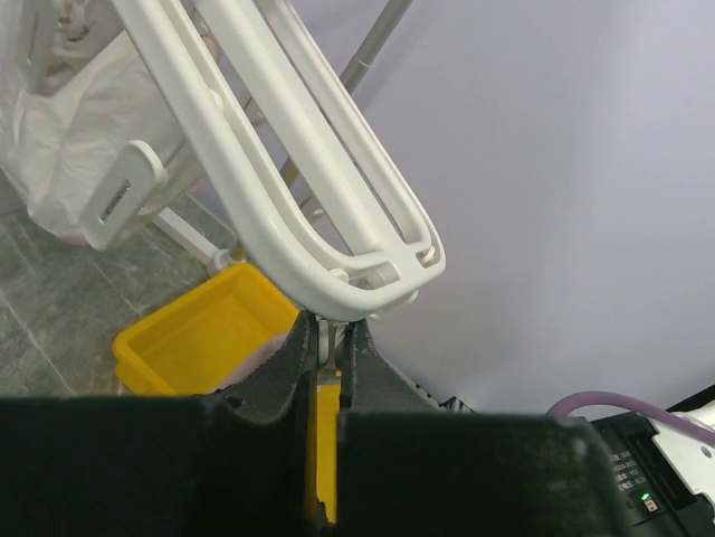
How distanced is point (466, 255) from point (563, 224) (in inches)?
6.10

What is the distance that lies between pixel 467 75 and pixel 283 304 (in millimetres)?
421

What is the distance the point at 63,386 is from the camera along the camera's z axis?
0.45 meters

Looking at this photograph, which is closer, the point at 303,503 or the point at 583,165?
the point at 303,503

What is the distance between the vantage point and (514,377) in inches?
31.96

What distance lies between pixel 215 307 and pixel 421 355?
40.7cm

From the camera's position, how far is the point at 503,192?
2.194ft

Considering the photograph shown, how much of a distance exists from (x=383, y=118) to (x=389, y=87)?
0.144 feet

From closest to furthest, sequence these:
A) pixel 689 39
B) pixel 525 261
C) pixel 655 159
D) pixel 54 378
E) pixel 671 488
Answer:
pixel 671 488
pixel 54 378
pixel 689 39
pixel 655 159
pixel 525 261

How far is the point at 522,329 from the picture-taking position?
762 mm

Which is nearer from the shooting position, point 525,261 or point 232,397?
point 232,397

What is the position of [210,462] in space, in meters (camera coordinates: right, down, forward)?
(-0.012, 0.016, 0.036)

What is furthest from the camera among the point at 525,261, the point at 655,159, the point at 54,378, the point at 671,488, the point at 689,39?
the point at 525,261

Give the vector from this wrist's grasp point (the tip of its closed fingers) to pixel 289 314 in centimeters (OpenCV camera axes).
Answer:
(-9.2, 4.7, 50.1)

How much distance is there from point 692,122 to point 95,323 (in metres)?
0.79

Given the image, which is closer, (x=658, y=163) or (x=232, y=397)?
(x=232, y=397)

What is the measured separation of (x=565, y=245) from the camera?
2.222ft

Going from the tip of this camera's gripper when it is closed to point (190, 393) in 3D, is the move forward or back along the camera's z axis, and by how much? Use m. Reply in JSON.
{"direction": "forward", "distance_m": 0.379}

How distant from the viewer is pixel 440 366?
84.5cm

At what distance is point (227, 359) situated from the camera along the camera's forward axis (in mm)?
593

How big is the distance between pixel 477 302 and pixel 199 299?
46.0cm

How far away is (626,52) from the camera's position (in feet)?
1.79

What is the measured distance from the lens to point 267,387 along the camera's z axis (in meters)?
0.08

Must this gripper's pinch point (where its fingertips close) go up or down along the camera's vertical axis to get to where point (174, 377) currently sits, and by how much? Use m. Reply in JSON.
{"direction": "down", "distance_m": 0.111}

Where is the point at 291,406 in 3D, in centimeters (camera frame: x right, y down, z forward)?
(-1.1, 2.2, 7.3)

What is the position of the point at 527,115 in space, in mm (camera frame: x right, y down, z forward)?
(242, -219, 612)

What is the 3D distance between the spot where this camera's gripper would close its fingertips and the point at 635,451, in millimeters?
197
